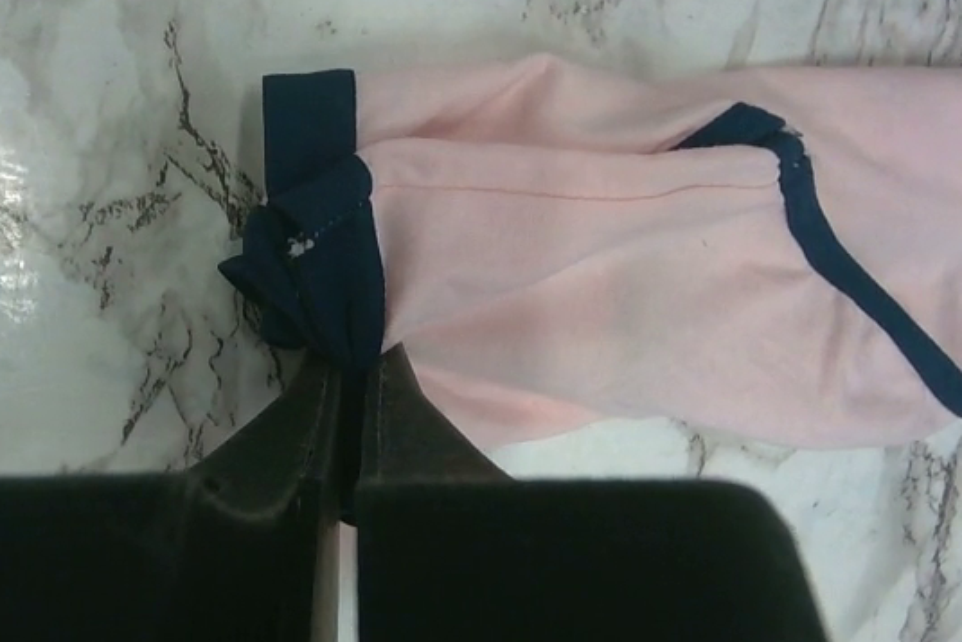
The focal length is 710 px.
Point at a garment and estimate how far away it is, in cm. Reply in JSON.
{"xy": [723, 252], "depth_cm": 16.0}
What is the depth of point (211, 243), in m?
0.139
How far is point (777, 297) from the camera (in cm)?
16.6
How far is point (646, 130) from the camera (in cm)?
14.4
